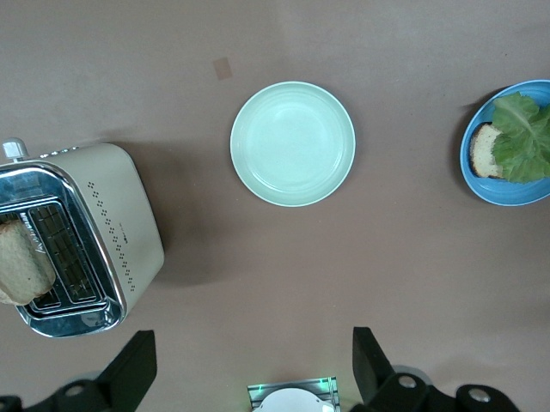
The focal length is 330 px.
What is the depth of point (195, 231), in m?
0.609
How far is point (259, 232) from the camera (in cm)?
60.7
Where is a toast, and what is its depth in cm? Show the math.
Location: (21, 261)
Opposite edges: (27, 231), (27, 304)
Apparent span = 304 − 231 = 73 px
Physical span ≈ 9.4 cm
Depth = focal length × physical span ÷ apparent span = 330 × 9.4 ÷ 73 = 42.5 cm
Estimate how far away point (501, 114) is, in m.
0.496
